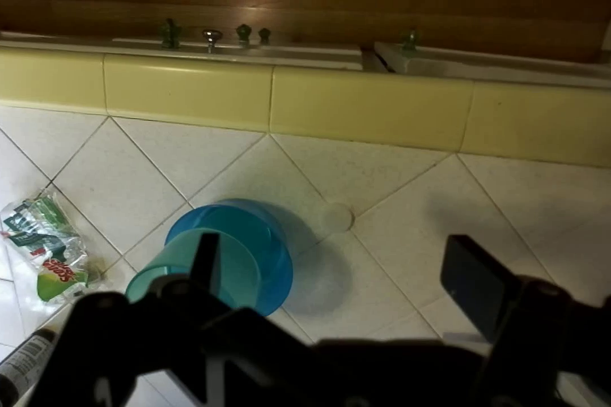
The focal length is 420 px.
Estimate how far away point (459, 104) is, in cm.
31.9
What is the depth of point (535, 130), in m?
0.32
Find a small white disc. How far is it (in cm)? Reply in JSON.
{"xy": [337, 217], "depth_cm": 37.7}
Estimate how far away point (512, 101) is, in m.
0.31
